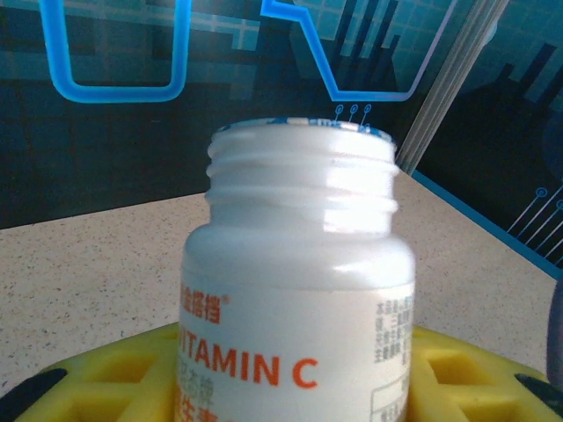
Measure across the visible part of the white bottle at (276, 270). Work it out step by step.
Real size ≈ 4.3 cm
Edge pixels: (181, 270), (414, 270)
Size in the image = 414 - 181 = 233 px
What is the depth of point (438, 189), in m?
0.750
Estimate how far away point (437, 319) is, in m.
0.425
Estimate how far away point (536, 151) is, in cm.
60.1
